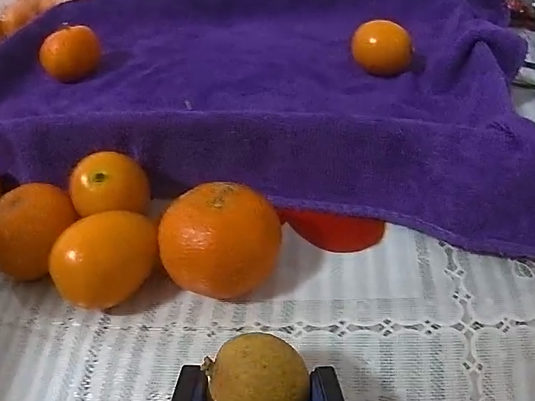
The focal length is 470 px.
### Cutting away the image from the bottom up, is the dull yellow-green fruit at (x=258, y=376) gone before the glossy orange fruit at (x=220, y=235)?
yes

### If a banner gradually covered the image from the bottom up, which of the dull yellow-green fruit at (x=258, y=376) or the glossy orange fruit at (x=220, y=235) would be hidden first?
the dull yellow-green fruit

